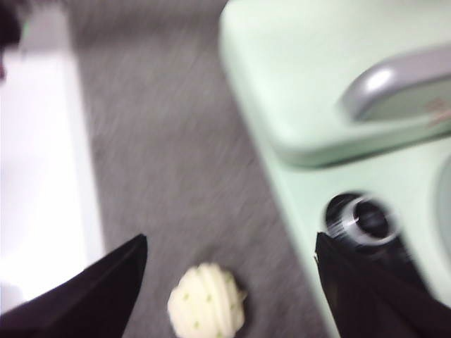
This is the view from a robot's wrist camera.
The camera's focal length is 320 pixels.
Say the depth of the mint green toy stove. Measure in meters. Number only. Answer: 0.22
